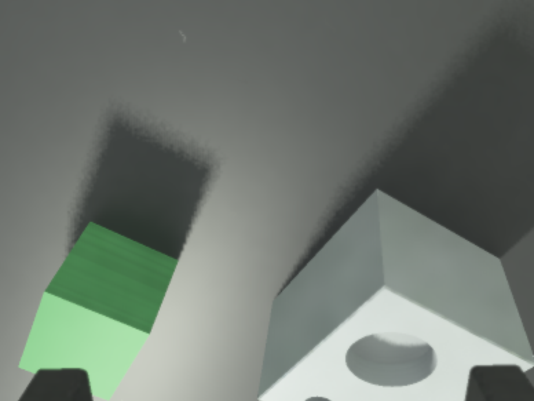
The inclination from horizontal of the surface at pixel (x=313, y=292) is 90°.
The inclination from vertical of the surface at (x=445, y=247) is 0°.
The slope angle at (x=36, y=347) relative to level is 0°.
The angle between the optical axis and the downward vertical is 38°.
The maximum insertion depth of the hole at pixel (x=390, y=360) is 8 mm.
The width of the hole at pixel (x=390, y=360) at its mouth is 26 mm.
